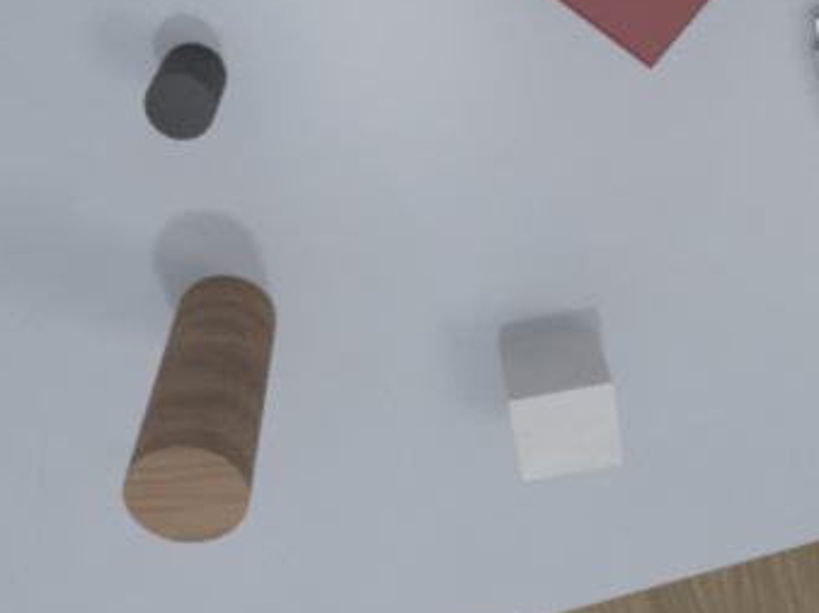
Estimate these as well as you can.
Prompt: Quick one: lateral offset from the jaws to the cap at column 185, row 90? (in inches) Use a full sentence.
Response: Centering the tool tip on the cap at column 185, row 90 calls for a sideways translation of 2.3 in left.

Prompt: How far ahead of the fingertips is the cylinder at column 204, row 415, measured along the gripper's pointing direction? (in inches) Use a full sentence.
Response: The approach depth from the fingertips to the cylinder at column 204, row 415 is about 5.1 in.

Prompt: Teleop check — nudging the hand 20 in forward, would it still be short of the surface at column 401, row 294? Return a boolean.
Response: False

